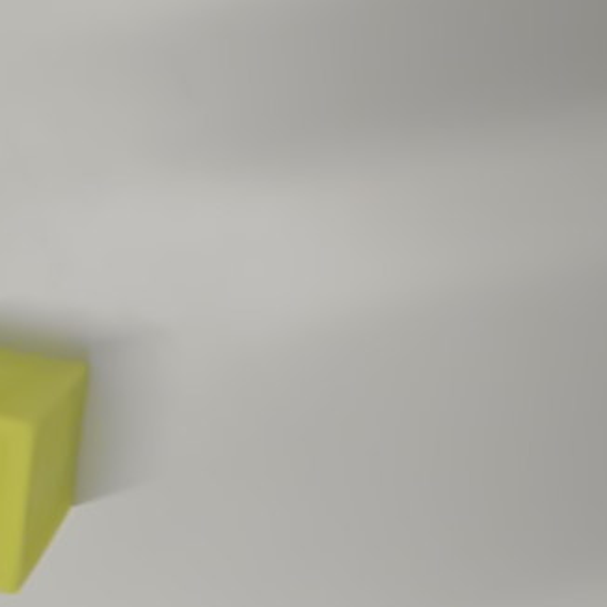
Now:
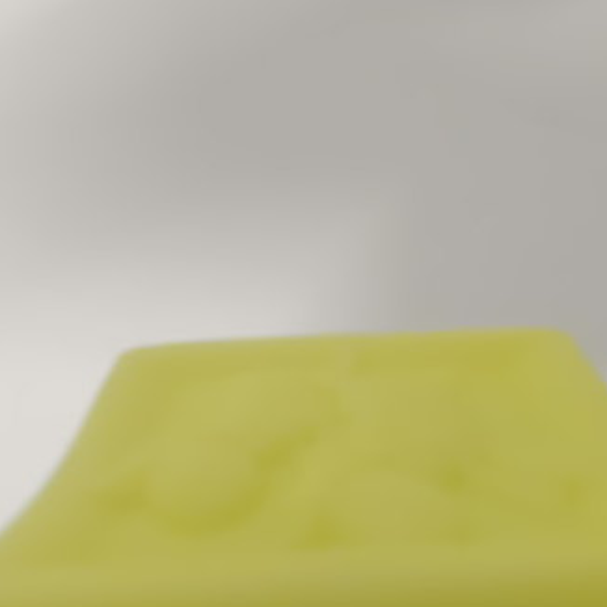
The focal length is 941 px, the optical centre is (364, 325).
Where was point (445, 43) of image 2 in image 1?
[66, 267]
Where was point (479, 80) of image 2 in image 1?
[82, 291]
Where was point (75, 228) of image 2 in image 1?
out of view
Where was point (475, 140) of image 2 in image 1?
[76, 322]
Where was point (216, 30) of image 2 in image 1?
out of view
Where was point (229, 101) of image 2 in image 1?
out of view
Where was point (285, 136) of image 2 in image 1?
out of view
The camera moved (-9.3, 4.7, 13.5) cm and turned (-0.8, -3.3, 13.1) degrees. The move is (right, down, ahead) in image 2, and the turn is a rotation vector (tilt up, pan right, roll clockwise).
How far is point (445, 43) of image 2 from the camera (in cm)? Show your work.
Match in image 1: (66, 267)
Lens distortion: small
Without the rotation = (66, 267) rotated by (0.8, 3.3, -13.1) degrees = (117, 317)
Shift in x = 117 - 445 = -328 px
Pixels from centre = 117 - 364 = -247 px
Depth = (focal length × move right - pixels from centre × move ahead) / shift = (941 × (-9.3) - (-247) × 13.5) / (-328) = (-8751.3 - (-3334.5)) / (-328) = -5416.8 / (-328) = 16.5 cm
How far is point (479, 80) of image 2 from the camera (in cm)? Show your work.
Match in image 1: (82, 291)
Lens distortion: small
Without the rotation = (82, 291) rotated by (0.8, 3.3, -13.1) degrees = (138, 336)
Shift in x = 138 - 479 = -341 px
Pixels from centre = 138 - 364 = -226 px
Depth = (focal length × move right - pixels from centre × move ahead) / shift = (941 × (-9.3) - (-226) × 13.5) / (-341) = (-8751.3 - (-3051)) / (-341) = -5700.3 / (-341) = 16.7 cm
